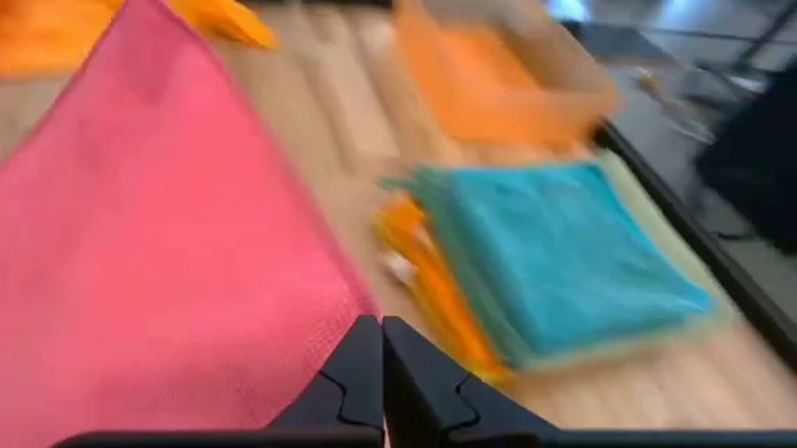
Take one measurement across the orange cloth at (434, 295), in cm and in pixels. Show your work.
Real span ≈ 3.0 cm
Edge pixels: (418, 305), (455, 285)
Span in pixels = √((455 - 418)² + (305 - 285)²) = 42 px
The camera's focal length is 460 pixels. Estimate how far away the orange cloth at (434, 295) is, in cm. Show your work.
Distance = focal length · real span / span in pixels = 460 · 3.0 / 42 = 32.9 cm
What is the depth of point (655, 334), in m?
0.306
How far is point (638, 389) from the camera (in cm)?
32.5
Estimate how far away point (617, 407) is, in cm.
31.3
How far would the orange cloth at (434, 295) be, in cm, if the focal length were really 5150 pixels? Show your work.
Distance = focal length · real span / span in pixels = 5150 · 3.0 / 42 = 367.9 cm
